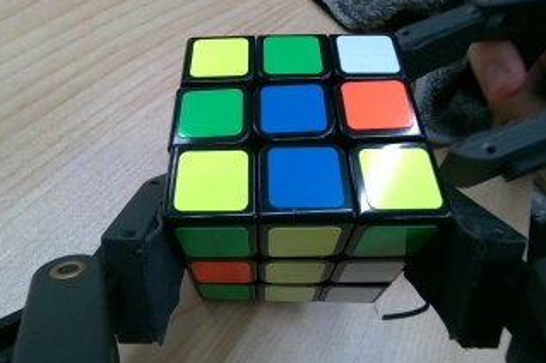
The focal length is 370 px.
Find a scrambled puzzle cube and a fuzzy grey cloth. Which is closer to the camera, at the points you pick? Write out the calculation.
Scrambled puzzle cube: pixel (307, 206), depth ≈ 6.6 cm
Fuzzy grey cloth: pixel (372, 9), depth ≈ 23.1 cm
Comparison: 6.6 < 23.1
Closer to the camera: scrambled puzzle cube
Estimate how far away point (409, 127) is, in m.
0.07
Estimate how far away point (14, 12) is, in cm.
15.0
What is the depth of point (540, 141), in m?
0.12
